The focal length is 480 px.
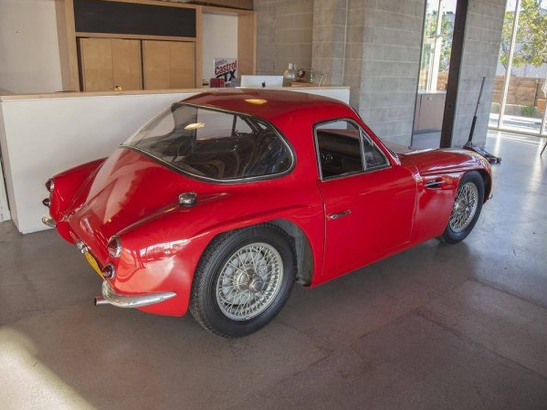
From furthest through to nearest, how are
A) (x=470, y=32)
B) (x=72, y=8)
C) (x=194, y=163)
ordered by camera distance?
(x=470, y=32) → (x=72, y=8) → (x=194, y=163)

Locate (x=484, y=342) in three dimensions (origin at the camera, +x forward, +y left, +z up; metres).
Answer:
(2.76, -1.22, -0.79)

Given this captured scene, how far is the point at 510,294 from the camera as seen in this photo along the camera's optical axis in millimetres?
3334

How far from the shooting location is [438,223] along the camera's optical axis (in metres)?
3.74

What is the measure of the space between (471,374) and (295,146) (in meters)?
1.56

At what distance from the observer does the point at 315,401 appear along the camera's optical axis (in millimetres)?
2257

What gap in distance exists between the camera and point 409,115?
7.64 meters

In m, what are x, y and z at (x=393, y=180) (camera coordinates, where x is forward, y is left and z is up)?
(3.24, -0.81, 0.17)

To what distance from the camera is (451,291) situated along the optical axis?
335cm

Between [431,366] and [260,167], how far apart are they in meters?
1.42

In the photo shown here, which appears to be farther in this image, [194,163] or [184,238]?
[194,163]

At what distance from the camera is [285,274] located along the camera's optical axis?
2840 millimetres

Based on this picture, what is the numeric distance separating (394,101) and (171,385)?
6020 millimetres

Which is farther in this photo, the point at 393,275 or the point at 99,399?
the point at 393,275

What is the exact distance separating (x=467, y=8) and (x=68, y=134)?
6906 millimetres

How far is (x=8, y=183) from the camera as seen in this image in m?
4.30

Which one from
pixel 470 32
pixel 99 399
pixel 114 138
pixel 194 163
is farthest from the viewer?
pixel 470 32

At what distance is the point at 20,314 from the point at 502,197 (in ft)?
16.9

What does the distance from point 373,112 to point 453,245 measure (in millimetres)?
3358

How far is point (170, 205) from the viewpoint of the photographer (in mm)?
2538

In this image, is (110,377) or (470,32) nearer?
(110,377)

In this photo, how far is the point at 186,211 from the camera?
2409 millimetres

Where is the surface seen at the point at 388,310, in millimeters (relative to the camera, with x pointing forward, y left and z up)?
(3076, -740, -681)
